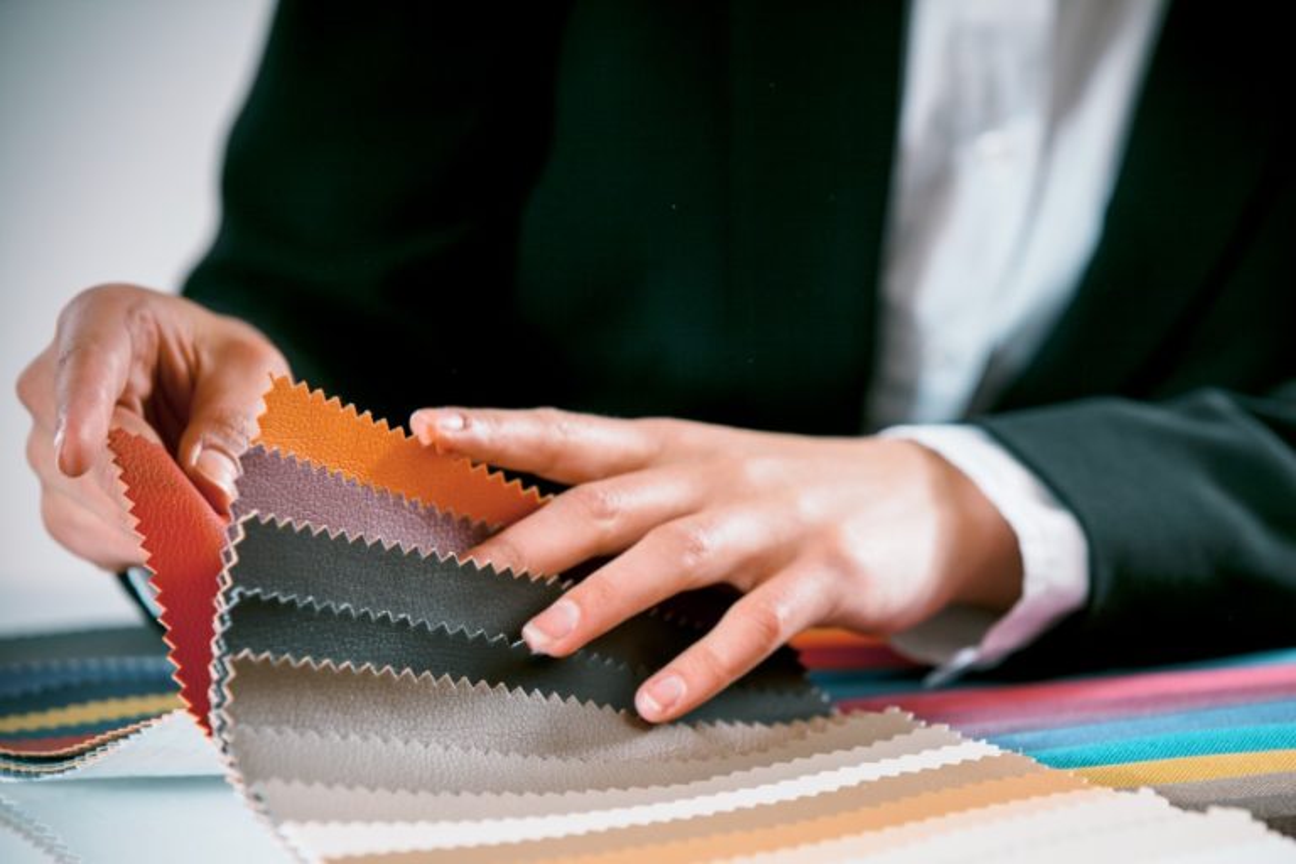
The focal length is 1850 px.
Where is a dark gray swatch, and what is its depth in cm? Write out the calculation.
Position in the image: (471, 660)
Edges: (228, 620), (826, 711)
Size in pixels = sqrt((826 - 228)^2 + (711 - 620)^2) = 605 px
Actual size: about 18.0 cm
Depth = focal length * actual size / size in pixels = 1850 * 18.0 / 605 = 55.0 cm
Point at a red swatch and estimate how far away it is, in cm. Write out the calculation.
Position in the image: (176, 557)
Edges: (145, 439), (210, 729)
Size in pixels = sqrt((210 - 145)^2 + (729 - 439)^2) = 297 px
Actual size: about 8.5 cm
Depth = focal length * actual size / size in pixels = 1850 * 8.5 / 297 = 52.9 cm
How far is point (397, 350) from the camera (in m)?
0.709
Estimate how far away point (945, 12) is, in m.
0.781
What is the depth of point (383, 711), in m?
0.527
